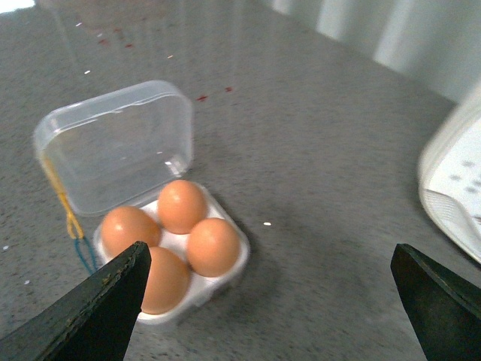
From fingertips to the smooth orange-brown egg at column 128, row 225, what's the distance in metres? approximately 0.15 m
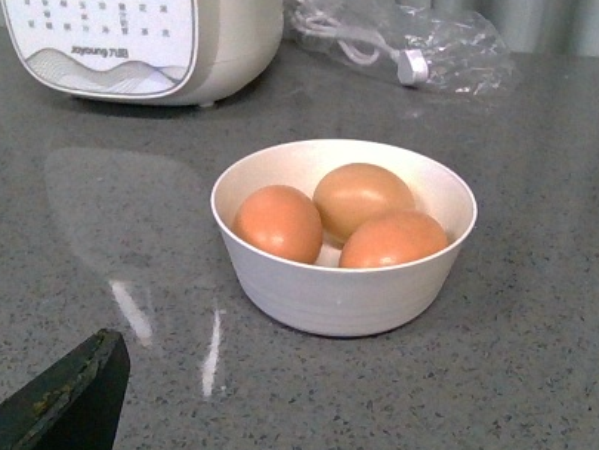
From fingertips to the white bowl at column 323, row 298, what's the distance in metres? approximately 0.13 m
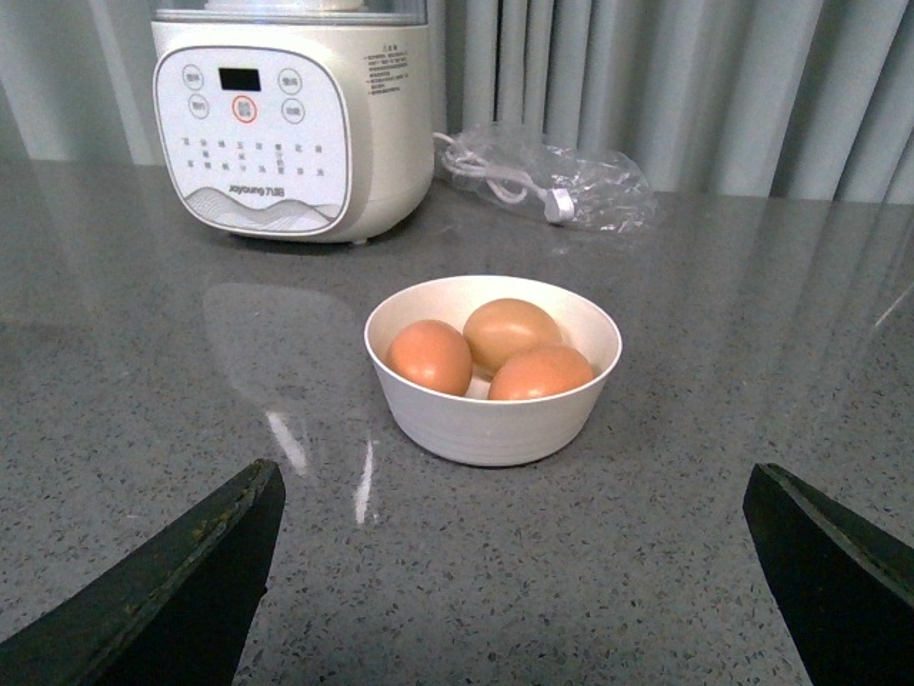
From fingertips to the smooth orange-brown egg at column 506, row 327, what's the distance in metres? approximately 0.18 m
